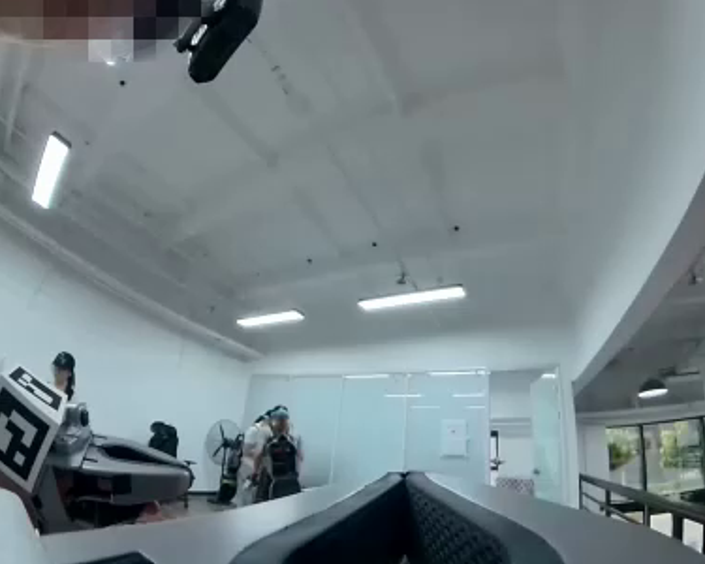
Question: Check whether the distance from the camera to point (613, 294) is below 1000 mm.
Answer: no

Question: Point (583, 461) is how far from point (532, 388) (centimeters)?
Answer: Roughly 306.9 cm in a straight line.

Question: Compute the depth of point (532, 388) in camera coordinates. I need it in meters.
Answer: 3.249 m, roughly.

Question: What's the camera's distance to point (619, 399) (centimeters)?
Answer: Somewhere near 374.4 cm.

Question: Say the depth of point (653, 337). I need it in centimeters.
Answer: Looks like 347.3 cm.

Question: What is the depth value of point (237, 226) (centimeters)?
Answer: Point (237, 226) sits about 397.6 cm away.

